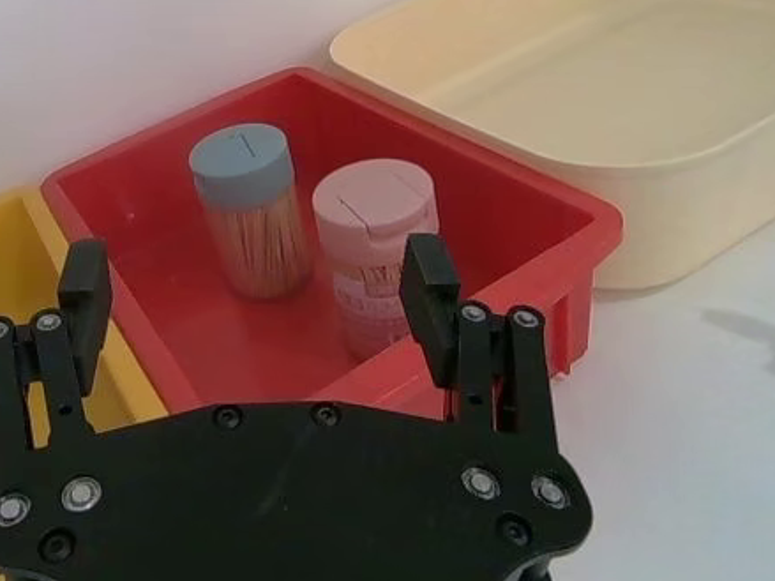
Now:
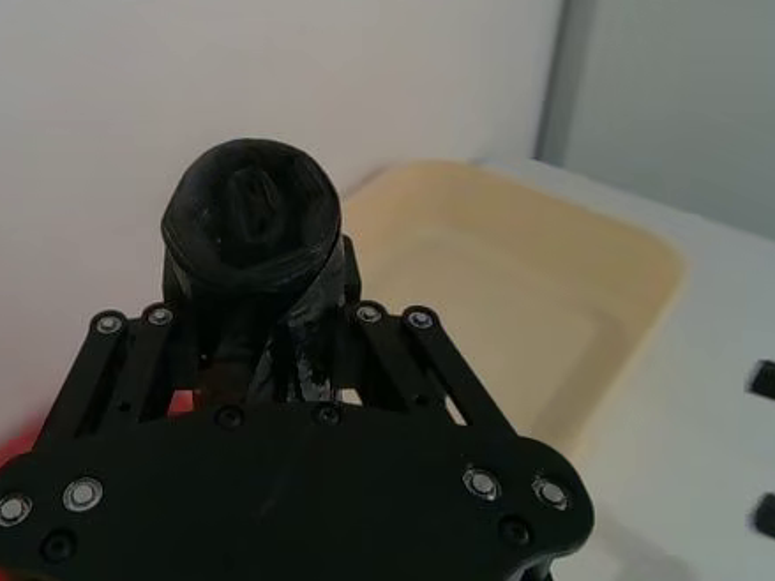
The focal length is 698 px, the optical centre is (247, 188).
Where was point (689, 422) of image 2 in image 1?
out of view
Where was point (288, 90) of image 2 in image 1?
out of view
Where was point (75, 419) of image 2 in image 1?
on the gripper
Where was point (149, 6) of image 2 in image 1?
out of view
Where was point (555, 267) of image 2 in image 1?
out of view
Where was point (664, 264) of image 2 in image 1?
out of view
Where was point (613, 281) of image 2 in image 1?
out of view
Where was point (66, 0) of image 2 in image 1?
out of view
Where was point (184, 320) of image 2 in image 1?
moved
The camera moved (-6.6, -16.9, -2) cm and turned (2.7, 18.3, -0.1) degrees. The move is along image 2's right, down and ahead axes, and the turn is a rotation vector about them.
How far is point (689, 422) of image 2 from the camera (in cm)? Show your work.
In image 1: out of view, so can't triangulate
Depth by eye ≈ 52.1 cm
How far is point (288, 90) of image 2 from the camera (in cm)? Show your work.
In image 1: out of view, so can't triangulate
Depth by eye ≈ 50.7 cm
